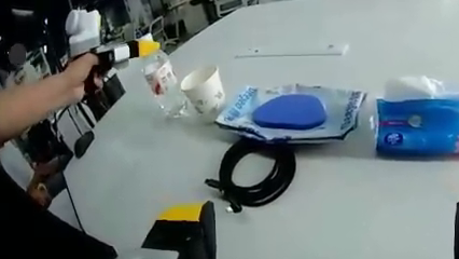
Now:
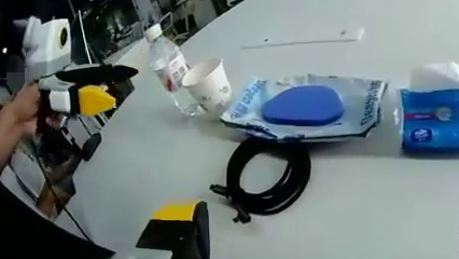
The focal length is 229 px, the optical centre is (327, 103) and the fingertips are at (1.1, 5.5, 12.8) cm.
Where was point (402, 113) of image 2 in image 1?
[377, 120]
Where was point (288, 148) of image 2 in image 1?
[275, 148]
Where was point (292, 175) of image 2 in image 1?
[279, 172]
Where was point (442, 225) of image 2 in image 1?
[417, 221]
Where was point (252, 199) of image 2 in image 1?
[243, 191]
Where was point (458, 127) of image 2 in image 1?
[427, 133]
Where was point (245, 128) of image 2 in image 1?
[237, 130]
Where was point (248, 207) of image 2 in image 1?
[239, 199]
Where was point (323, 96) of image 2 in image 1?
[309, 104]
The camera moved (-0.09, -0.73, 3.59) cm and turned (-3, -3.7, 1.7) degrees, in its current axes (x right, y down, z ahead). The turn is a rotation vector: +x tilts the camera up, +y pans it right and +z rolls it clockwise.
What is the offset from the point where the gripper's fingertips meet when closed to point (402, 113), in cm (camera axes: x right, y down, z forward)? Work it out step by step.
Match in image 1: (377, 120)
Lens distortion: small
Without the rotation = (377, 120) rotated by (3, 3.7, -1.7) degrees = (393, 106)
Disparity in x = 393 − 402 = -9 px, too small to triangulate
Depth by eye ≈ 24.5 cm
Right of the camera ≈ 8.4 cm
Down from the camera ≈ 1.2 cm
Offset = (right, down, depth) − fingertips = (8.4, 1.2, 24.5) − (1.1, 5.5, 12.8) = (7.3, -4.3, 11.7) cm
Would closing now pinch that exact spot? no
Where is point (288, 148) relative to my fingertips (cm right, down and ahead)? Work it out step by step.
Match in image 1: (275, 148)
Lens distortion: too large to triangulate
Depth by eye ≈ 27.4 cm
Right of the camera ≈ -4.8 cm
Down from the camera ≈ 5.5 cm
Offset = (right, down, depth) − fingertips = (-4.8, 5.5, 27.4) − (1.1, 5.5, 12.8) = (-5.9, 0.0, 14.6) cm
Would closing now pinch that exact spot? no
